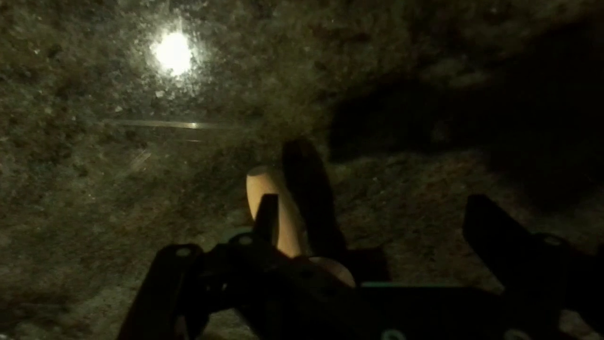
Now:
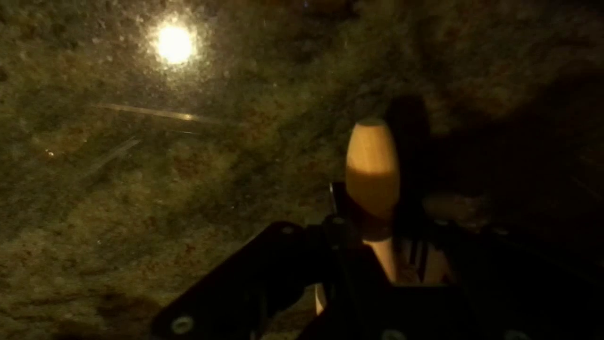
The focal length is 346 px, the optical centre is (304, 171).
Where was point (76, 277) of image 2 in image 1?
hidden
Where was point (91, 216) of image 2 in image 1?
hidden
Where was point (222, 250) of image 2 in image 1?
hidden
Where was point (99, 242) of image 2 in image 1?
hidden
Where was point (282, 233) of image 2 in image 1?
on the gripper
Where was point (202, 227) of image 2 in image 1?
hidden
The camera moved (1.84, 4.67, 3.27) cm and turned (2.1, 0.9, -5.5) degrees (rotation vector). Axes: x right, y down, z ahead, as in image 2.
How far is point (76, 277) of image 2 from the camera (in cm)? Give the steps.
Match in image 1: hidden, so can't triangulate
Estimated depth ≈ 24.7 cm
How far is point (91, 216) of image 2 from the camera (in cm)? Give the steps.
Match in image 1: hidden, so can't triangulate
Estimated depth ≈ 22.2 cm
